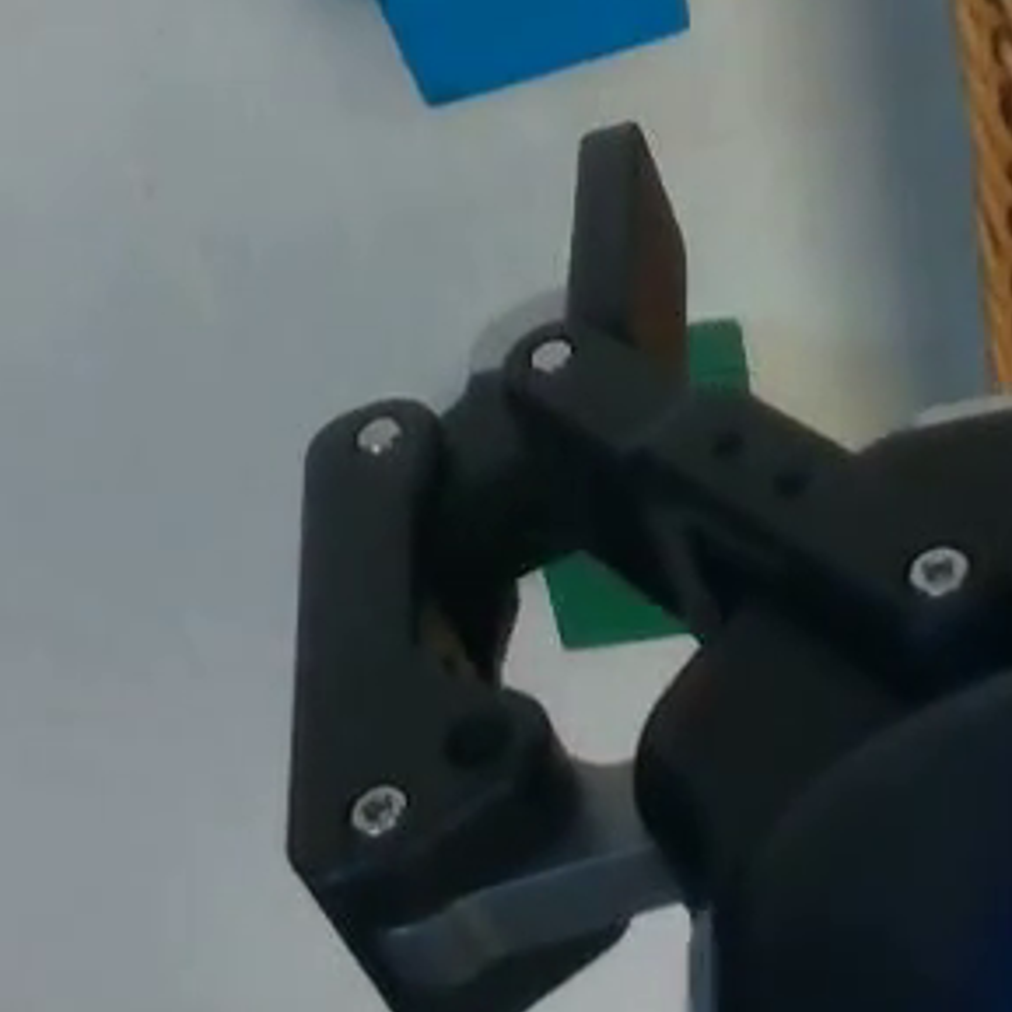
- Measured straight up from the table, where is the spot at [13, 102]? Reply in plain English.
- Relative to the table, the height of the spot at [13, 102] is 0 centimeters.
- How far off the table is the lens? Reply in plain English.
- The camera is 38 centimeters above the table.
